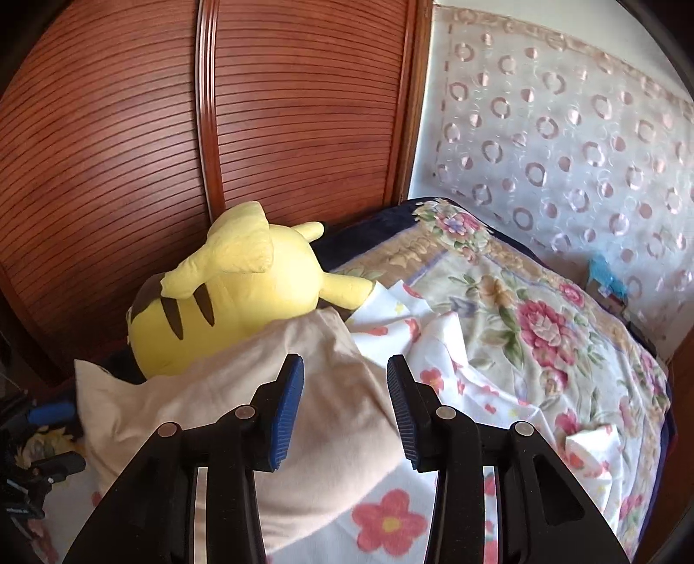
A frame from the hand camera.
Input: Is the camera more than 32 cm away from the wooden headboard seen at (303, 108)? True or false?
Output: True.
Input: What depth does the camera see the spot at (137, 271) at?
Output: Approximately 47.4 cm.
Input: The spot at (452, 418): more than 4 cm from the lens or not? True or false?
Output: True.
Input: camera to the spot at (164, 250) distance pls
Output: Approximately 50.4 cm.
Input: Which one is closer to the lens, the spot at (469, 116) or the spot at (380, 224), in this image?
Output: The spot at (380, 224).
